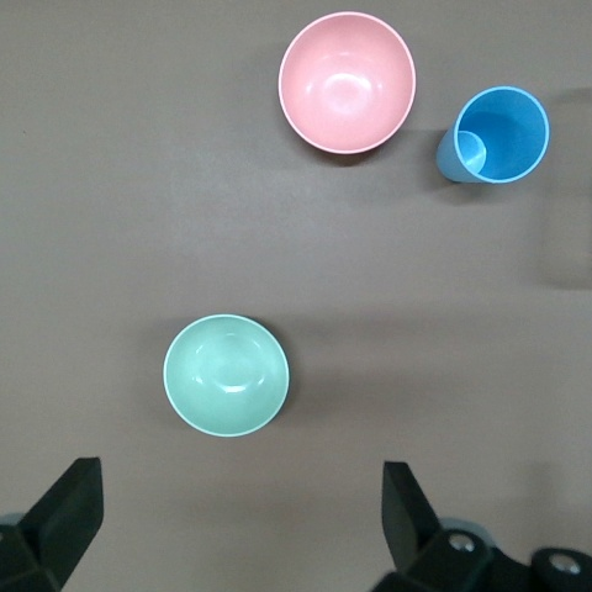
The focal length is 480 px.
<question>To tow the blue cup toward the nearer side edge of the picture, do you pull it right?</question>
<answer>Yes</answer>
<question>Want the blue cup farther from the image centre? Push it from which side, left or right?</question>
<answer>Left</answer>
